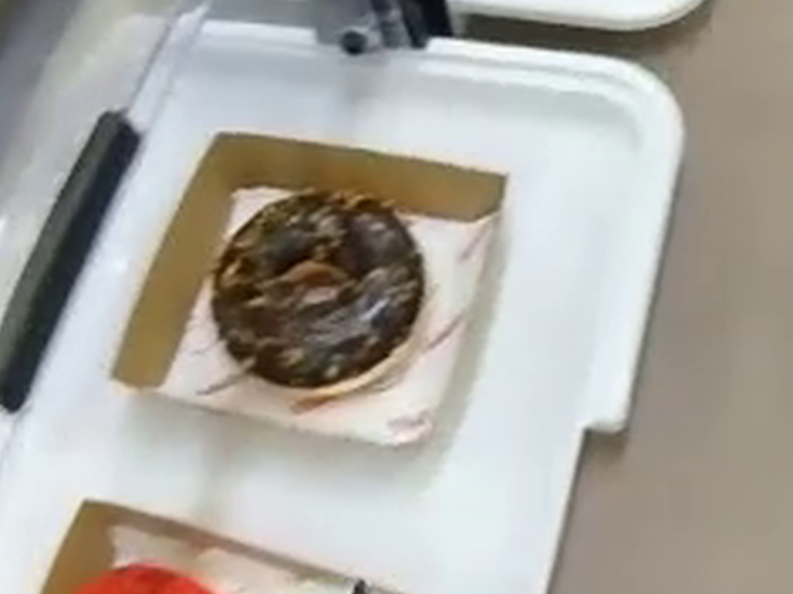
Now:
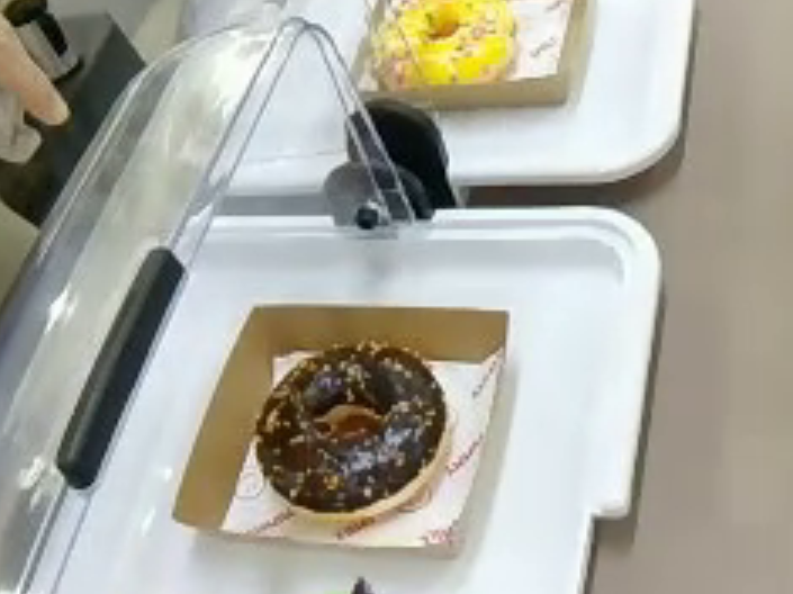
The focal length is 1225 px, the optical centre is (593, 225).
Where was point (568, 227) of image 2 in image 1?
[580, 79]
